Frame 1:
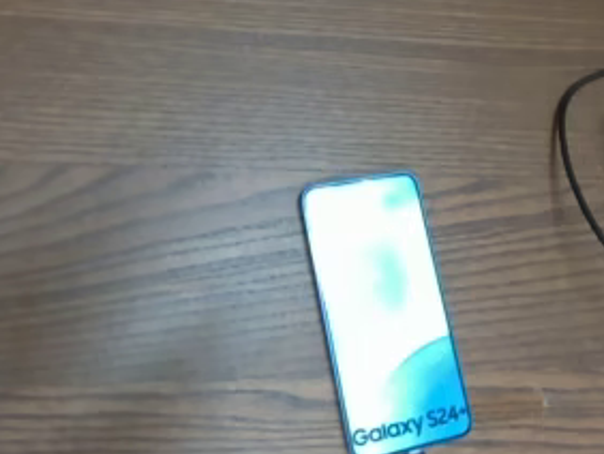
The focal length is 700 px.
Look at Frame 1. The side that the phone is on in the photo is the right.
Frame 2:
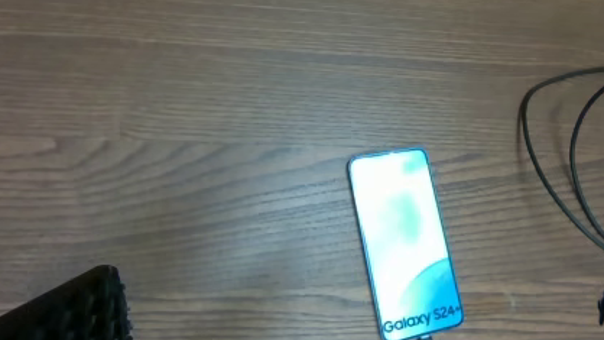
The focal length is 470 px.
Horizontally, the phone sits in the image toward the right.
